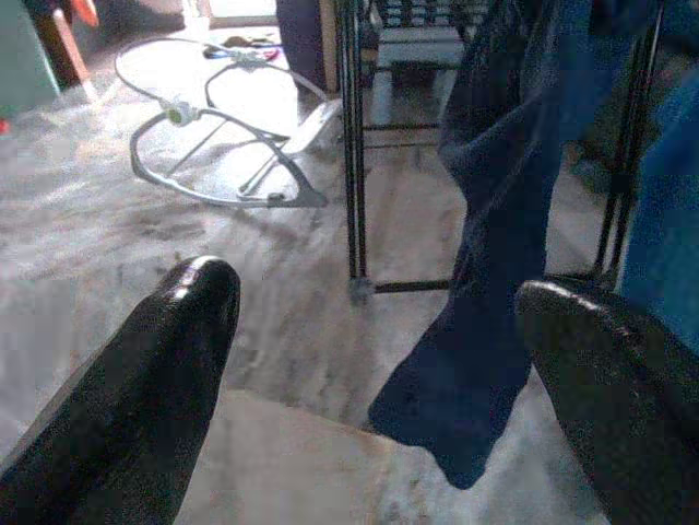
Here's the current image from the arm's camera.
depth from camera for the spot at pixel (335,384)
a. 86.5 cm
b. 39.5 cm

a

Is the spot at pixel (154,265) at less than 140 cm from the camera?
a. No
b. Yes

b

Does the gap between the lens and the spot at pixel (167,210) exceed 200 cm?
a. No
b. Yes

a

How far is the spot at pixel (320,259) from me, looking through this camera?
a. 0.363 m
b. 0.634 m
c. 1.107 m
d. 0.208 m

c

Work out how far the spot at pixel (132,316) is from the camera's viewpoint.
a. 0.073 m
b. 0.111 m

a

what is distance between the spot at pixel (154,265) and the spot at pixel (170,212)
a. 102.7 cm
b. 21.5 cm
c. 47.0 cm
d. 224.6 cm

b

